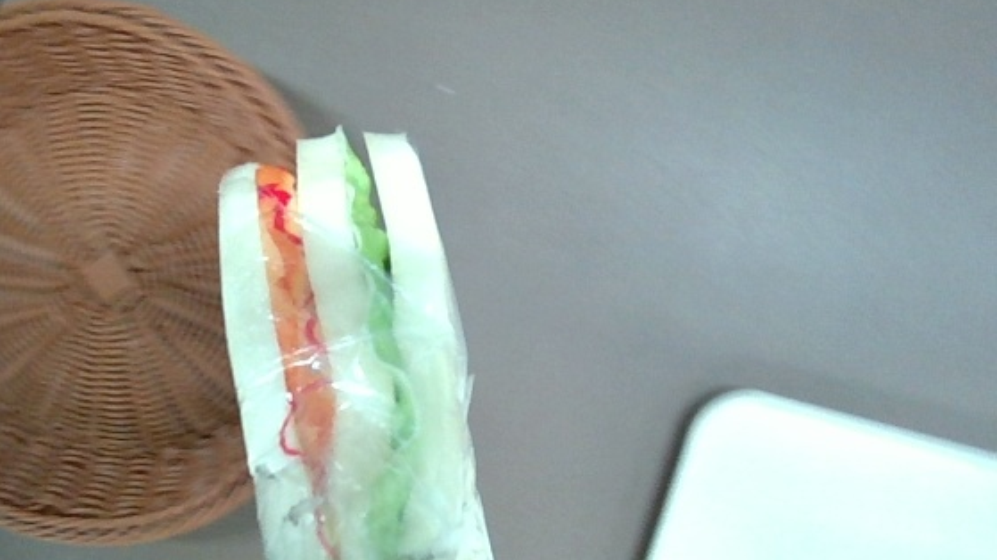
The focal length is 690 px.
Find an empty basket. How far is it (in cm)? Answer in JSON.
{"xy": [52, 288], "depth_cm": 40.7}
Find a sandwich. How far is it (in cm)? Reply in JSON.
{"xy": [346, 412], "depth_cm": 12.8}
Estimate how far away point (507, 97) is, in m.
0.390
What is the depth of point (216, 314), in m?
0.400
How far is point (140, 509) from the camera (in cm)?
38.7
